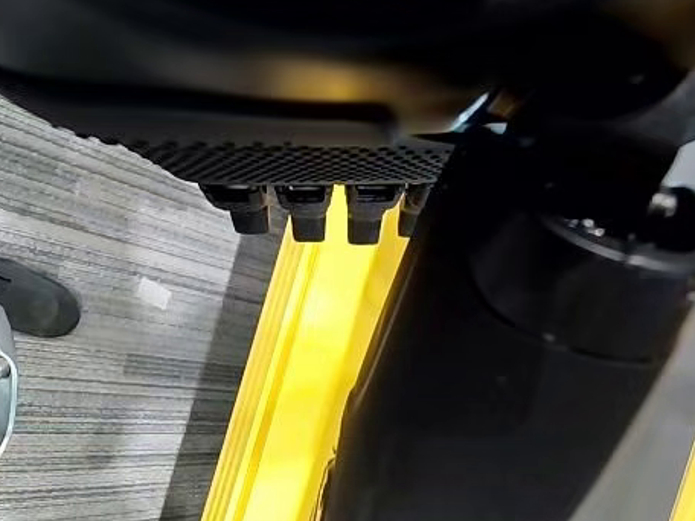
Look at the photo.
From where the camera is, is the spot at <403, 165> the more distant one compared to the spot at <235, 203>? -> no
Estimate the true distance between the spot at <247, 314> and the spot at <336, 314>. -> around 6.1 in
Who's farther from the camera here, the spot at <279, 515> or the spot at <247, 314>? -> the spot at <247, 314>
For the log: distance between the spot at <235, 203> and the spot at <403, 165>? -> around 2.8 in
